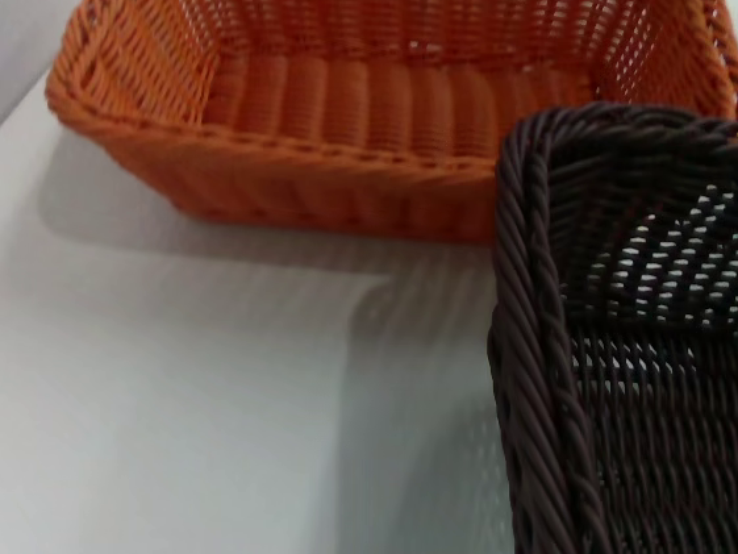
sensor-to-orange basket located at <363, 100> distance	0.503 metres
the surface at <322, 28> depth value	0.522 metres
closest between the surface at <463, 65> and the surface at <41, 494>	the surface at <41, 494>
